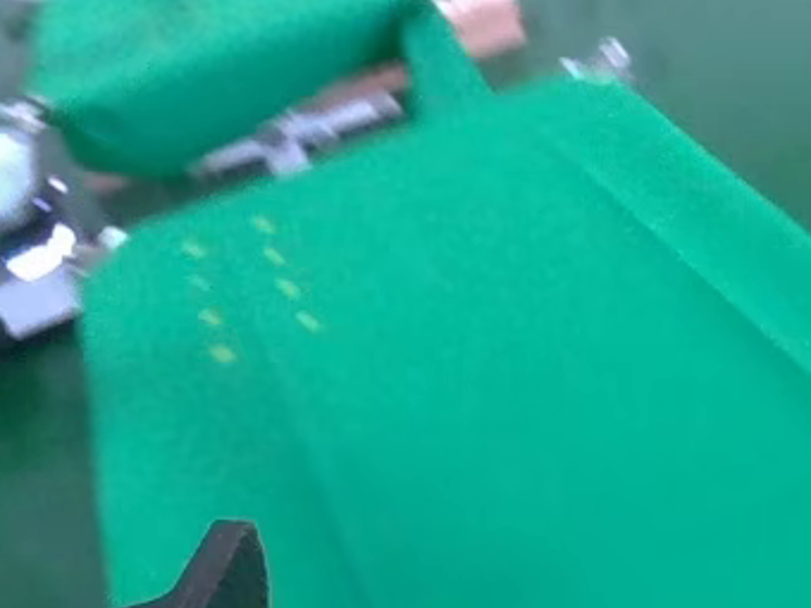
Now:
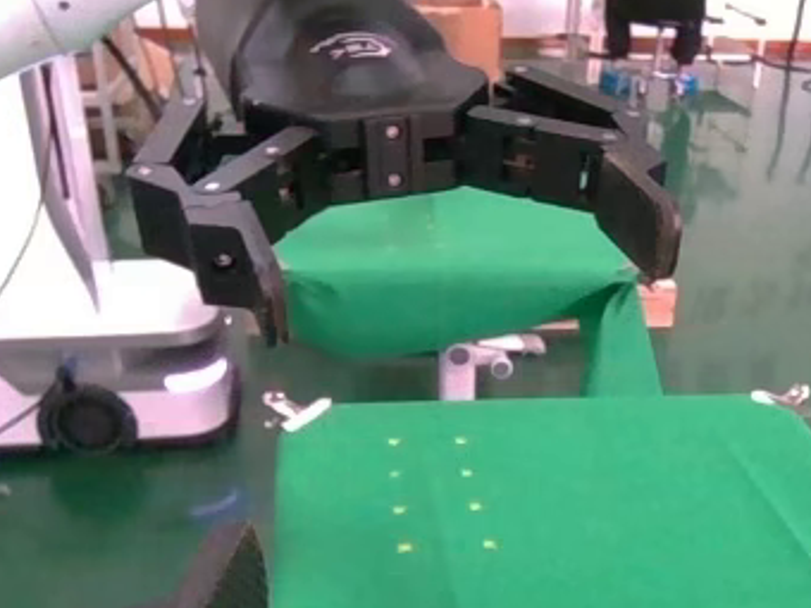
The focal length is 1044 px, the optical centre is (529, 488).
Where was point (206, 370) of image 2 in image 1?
[50, 244]
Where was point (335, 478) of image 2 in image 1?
[137, 305]
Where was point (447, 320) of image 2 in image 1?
[241, 100]
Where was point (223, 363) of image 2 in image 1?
[65, 231]
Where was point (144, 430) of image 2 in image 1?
[14, 326]
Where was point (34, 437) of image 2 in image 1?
out of view
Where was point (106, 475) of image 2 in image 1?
out of view
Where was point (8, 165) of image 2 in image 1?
out of view
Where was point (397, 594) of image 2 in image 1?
[222, 405]
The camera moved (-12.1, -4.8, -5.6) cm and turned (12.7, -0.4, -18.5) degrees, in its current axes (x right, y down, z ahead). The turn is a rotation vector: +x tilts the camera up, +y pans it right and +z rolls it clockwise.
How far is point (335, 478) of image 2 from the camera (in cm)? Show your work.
Same point in image 1: (137, 305)
Lens distortion: small
Without the rotation = (137, 305) rotated by (-12.7, 0.4, 18.5) degrees = (195, 424)
Parallax in x = 195 - 335 = -140 px
Pixels from centre = 195 - 529 = -334 px
Depth = (focal length * move right - pixels from centre * move ahead) / parallax = (1044 * (-12.1) - (-334) * (-5.6)) / (-140) = (-12632.4 - 1870.4) / (-140) = -14502.8 / (-140) = 103.6 cm
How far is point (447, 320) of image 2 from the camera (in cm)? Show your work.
Same point in image 1: (241, 100)
Lens distortion: small
Without the rotation = (241, 100) rotated by (-12.7, 0.4, 18.5) degrees = (360, 280)
Parallax in x = 360 - 447 = -87 px
Pixels from centre = 360 - 529 = -169 px
Depth = (focal length * move right - pixels from centre * move ahead) / parallax = (1044 * (-12.1) - (-169) * (-5.6)) / (-87) = (-12632.4 - 946.4) / (-87) = -13578.8 / (-87) = 156.1 cm
